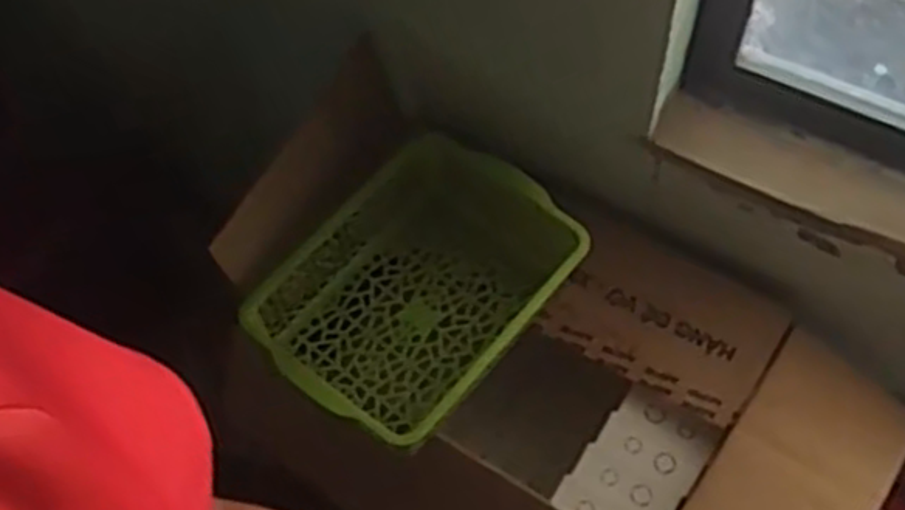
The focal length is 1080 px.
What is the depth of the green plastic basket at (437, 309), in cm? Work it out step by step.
Edges: (311, 398), (532, 179)
Real size ≈ 30.6 cm
Apparent size = √((532 − 311)² + (398 − 179)²) = 311 px
Distance from the camera = focal length × real size / apparent size = 1080 × 30.6 / 311 = 106.3 cm
